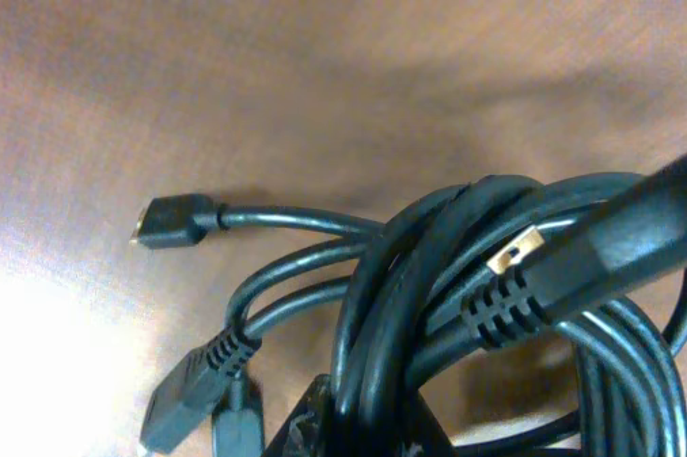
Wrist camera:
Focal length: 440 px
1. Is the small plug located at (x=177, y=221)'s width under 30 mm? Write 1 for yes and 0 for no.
1
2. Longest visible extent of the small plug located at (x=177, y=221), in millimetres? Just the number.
26
